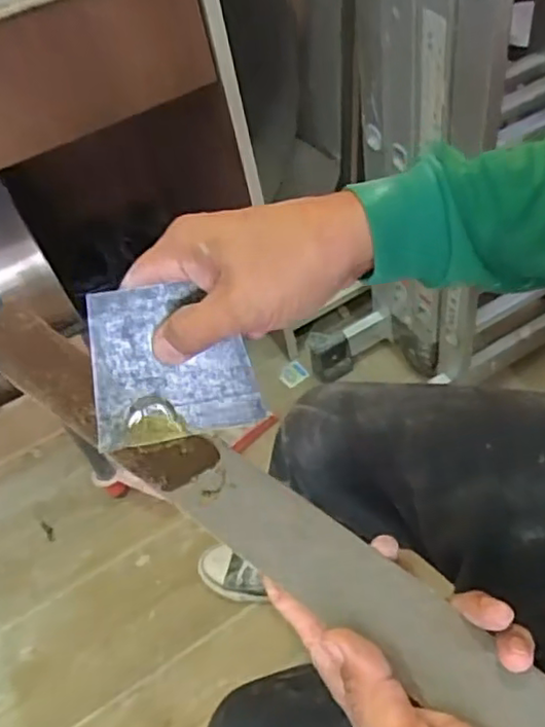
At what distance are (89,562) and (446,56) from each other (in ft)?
2.968

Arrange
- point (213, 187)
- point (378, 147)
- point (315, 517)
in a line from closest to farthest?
1. point (315, 517)
2. point (378, 147)
3. point (213, 187)

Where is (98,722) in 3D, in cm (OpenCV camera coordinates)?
(-24.0, 50.5, 93.8)

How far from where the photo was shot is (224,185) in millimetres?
1058

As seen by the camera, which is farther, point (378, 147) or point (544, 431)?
point (378, 147)

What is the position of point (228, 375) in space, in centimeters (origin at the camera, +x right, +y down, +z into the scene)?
(-2.5, 0.8, 40.7)

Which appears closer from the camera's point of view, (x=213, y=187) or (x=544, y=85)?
(x=544, y=85)

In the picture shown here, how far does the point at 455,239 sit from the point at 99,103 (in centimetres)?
57.3

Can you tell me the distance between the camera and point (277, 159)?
47.10 inches

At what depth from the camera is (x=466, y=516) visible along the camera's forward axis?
1.627 feet

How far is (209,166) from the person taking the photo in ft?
3.229

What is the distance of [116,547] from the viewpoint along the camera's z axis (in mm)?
1102

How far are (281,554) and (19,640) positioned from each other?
831mm

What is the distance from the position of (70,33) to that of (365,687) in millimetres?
711

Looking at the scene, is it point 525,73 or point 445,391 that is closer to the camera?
point 445,391

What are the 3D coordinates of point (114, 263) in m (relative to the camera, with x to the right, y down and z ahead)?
(-0.318, -0.205, 1.405)

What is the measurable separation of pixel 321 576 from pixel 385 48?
728 mm

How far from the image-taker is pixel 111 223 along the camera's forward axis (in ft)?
4.334

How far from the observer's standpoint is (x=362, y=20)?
81.6 centimetres

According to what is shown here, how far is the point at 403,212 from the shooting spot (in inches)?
14.15

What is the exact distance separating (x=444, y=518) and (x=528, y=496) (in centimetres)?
6.8

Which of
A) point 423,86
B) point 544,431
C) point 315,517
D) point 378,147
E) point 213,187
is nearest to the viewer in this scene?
point 315,517

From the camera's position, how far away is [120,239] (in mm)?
1380
